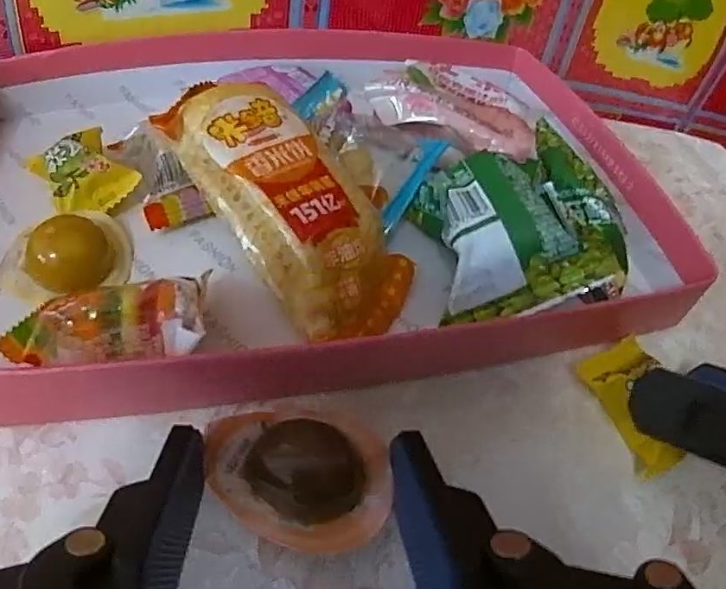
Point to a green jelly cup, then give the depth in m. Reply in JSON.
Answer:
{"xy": [68, 256], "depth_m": 0.140}

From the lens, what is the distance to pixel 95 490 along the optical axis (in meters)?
0.114

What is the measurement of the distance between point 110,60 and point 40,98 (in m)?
0.039

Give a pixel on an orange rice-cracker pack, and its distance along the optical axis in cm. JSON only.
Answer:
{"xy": [289, 200], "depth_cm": 14.8}

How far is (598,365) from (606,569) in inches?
2.58

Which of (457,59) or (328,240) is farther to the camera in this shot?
(457,59)

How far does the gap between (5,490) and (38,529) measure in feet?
0.049

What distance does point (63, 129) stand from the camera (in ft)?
0.660

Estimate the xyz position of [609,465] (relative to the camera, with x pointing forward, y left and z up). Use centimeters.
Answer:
(14.6, -7.8, -5.2)

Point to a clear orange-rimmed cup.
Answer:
(302,477)

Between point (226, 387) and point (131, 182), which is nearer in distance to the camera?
point (226, 387)

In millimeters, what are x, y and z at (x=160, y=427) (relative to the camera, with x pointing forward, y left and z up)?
(129, 53, -36)

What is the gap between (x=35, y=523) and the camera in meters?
0.104

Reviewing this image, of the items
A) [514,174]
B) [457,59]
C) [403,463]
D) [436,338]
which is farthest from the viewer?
[457,59]

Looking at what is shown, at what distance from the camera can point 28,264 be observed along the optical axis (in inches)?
5.47

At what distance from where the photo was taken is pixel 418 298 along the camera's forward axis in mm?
174

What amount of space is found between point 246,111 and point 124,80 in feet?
0.344

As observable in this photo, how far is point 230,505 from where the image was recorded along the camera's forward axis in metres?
0.111

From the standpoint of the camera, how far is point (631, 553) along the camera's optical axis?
0.128 m

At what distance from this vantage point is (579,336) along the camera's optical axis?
16.0 centimetres

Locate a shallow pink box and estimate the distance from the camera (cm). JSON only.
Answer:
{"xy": [176, 386], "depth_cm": 11.9}
